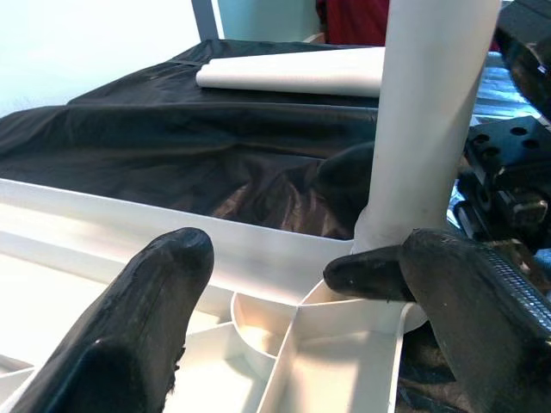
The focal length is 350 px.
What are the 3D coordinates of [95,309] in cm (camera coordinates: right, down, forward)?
(-3.5, 1.9, 6.3)

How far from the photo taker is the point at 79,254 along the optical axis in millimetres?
219

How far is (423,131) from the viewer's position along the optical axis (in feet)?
0.41

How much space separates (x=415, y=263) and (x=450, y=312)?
0.02 meters

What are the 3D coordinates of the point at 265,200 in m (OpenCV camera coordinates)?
(-0.014, -0.006, 0.281)

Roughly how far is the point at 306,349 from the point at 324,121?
0.23 meters

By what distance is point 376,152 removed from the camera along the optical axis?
147 millimetres

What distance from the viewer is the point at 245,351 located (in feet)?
0.56

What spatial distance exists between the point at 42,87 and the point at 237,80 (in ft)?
1.16

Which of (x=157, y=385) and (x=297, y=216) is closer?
(x=157, y=385)

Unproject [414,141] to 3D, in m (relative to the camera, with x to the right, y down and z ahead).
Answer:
(0.050, -0.025, 0.130)

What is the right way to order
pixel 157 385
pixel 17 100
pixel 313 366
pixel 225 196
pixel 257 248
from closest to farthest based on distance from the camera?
pixel 157 385 < pixel 313 366 < pixel 257 248 < pixel 225 196 < pixel 17 100

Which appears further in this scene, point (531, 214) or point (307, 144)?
point (307, 144)

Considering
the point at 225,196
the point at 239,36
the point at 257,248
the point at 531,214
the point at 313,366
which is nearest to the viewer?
the point at 531,214

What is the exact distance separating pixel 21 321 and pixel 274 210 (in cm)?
17.9

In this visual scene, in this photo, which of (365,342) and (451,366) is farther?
(365,342)

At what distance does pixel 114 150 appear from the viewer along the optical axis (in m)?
0.36

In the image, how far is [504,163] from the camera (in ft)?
0.42

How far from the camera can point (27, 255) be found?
240mm

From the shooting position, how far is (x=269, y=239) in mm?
209

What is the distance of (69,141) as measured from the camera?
0.37 meters

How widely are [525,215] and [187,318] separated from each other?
0.408 ft

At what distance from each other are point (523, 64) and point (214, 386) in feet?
0.60
